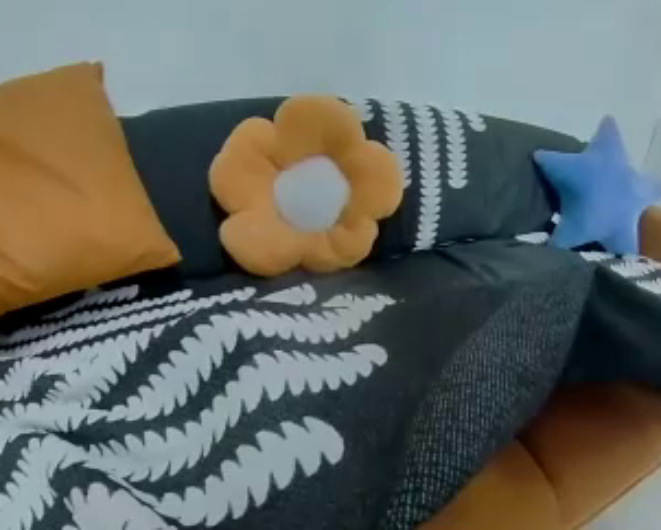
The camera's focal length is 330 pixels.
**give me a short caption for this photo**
cushions on a covered sofa

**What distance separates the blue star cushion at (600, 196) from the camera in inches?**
25.2 in.

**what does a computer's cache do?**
it keeps frequently used data close by so it can be fetched faster.

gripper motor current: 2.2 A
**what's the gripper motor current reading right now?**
the gripper motor current is 2.2 A.

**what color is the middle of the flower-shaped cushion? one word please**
white

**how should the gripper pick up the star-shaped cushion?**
pinch it gently by one of its points and lift slowly, since it looks soft.

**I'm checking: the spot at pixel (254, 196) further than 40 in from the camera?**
No.

